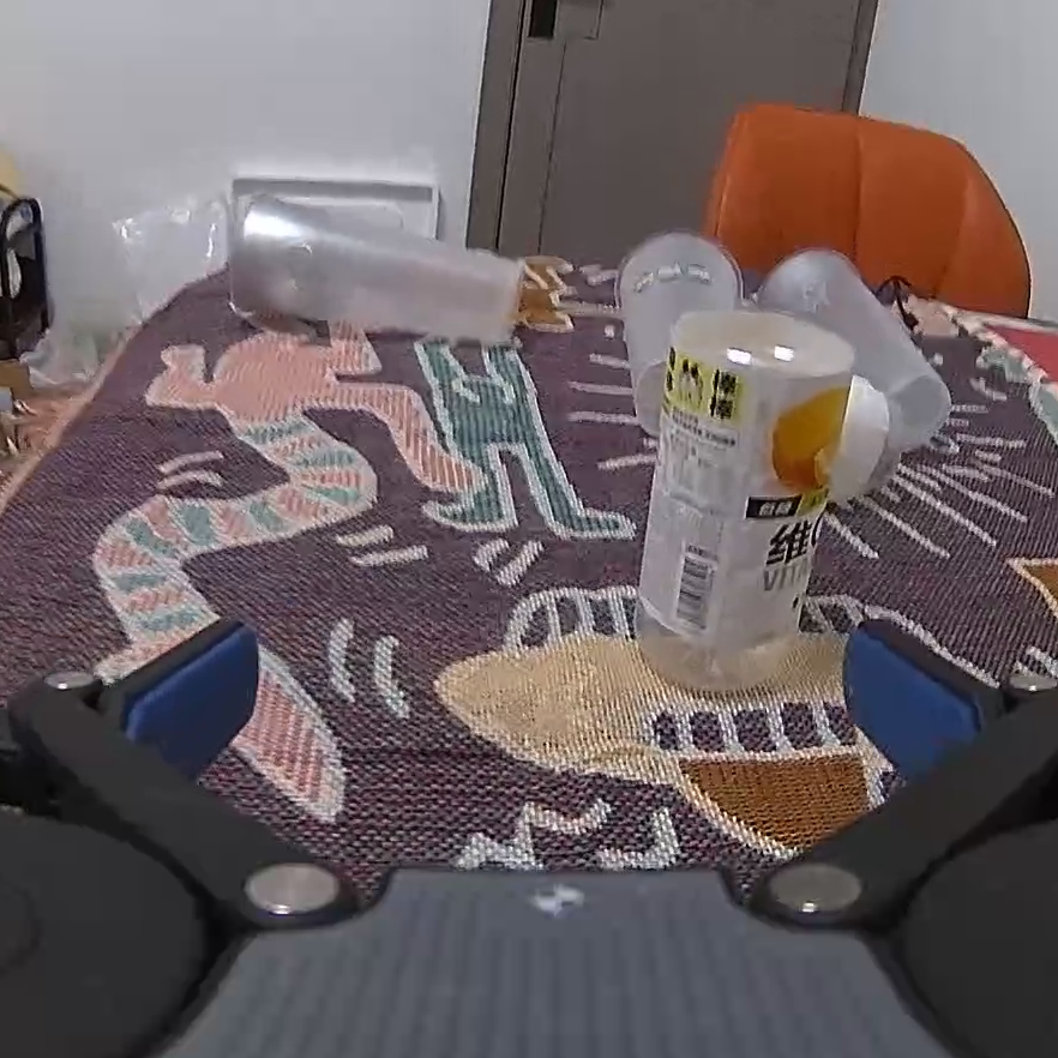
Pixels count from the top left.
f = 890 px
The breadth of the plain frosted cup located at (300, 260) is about 2.6 inches.
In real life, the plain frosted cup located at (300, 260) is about 7.3 inches long.
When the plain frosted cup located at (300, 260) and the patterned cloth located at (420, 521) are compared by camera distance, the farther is the plain frosted cup.
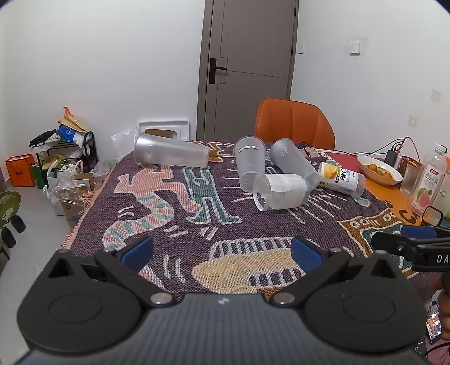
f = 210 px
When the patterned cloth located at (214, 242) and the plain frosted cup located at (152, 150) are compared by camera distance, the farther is the plain frosted cup.
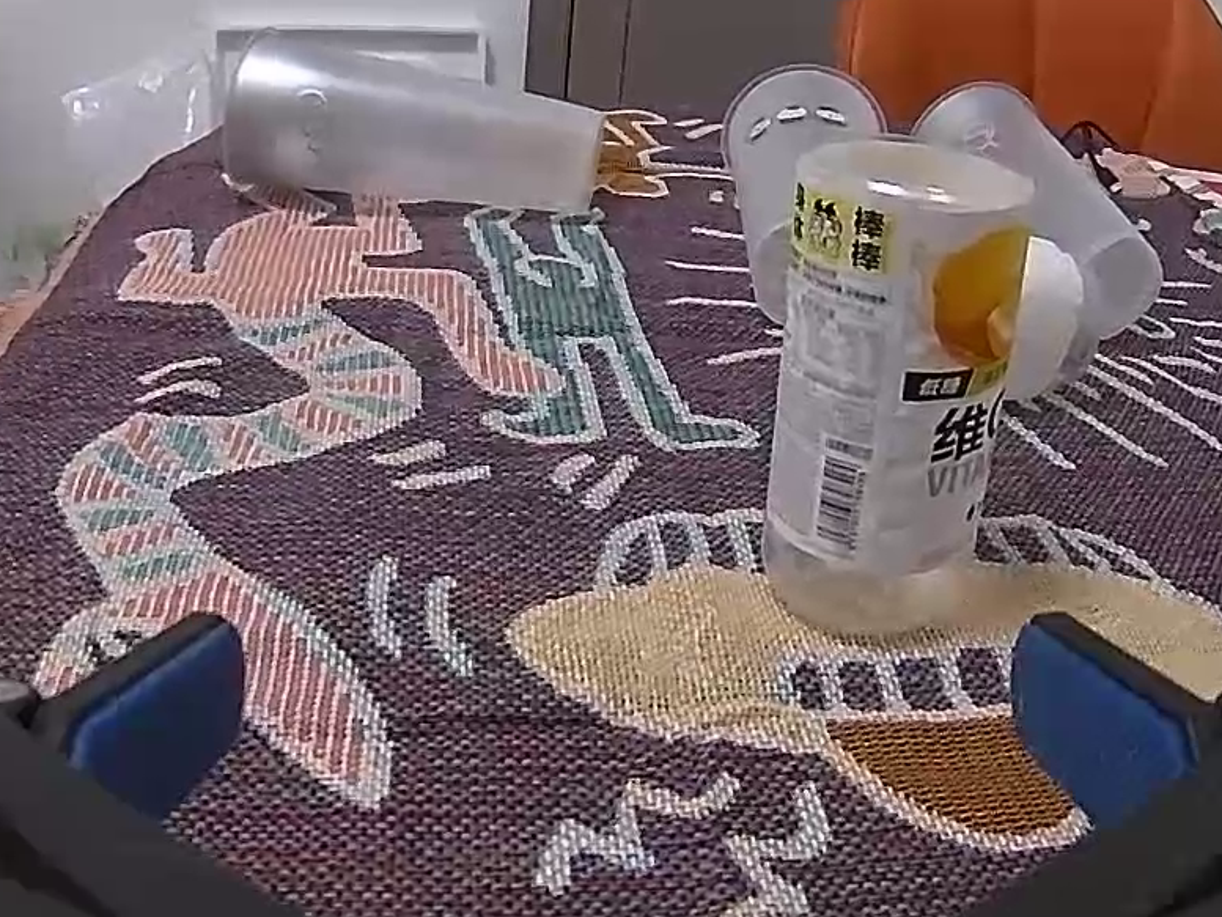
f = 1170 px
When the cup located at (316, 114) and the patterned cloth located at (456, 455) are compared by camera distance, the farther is the cup.
